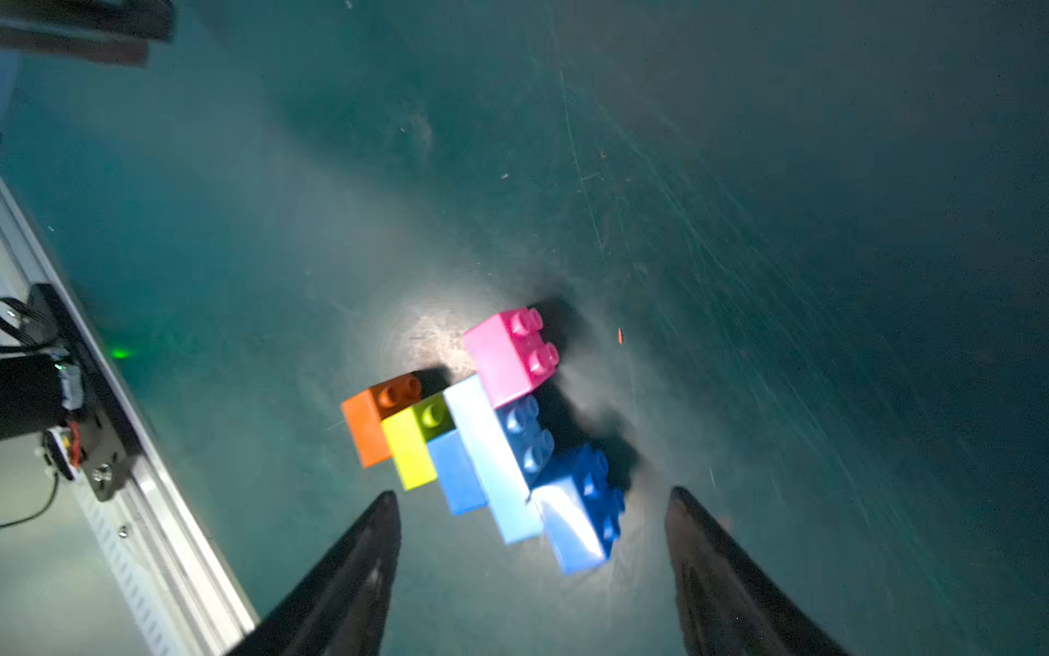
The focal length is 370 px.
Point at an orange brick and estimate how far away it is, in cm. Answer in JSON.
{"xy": [395, 394], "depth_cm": 17.0}
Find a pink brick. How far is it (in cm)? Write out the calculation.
Pixel: (515, 361)
Opposite edges: (495, 315), (530, 392)
Size in pixels = sqrt((530 - 495)^2 + (392 - 315)^2) = 85 px
Physical size ≈ 2.9 cm
Distance = focal length * physical size / size in pixels = 370 * 2.9 / 85 = 12.6 cm
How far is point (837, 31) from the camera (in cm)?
12.4
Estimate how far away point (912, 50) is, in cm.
11.7
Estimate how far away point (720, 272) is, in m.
0.141
